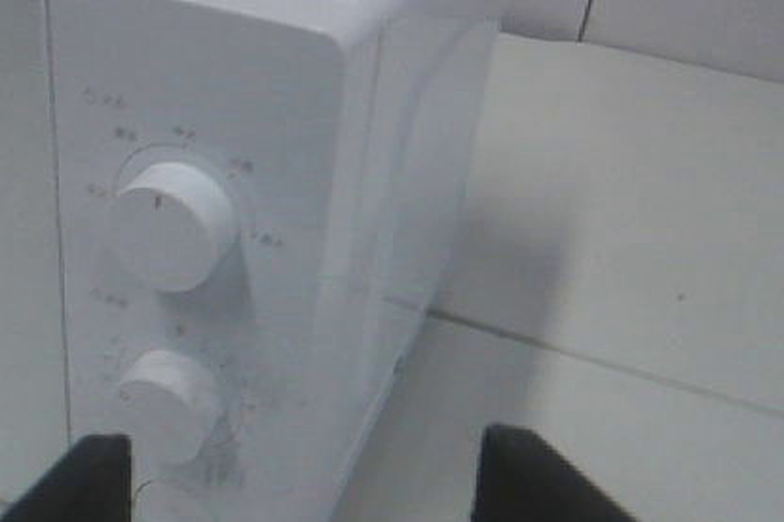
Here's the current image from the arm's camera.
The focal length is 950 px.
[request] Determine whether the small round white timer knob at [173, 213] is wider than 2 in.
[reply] no
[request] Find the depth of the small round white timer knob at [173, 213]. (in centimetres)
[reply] 27.5 cm
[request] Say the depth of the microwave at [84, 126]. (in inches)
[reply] 11.5 in
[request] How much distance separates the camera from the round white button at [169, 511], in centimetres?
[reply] 36.5 cm
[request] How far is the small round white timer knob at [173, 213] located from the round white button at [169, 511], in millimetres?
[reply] 143 mm
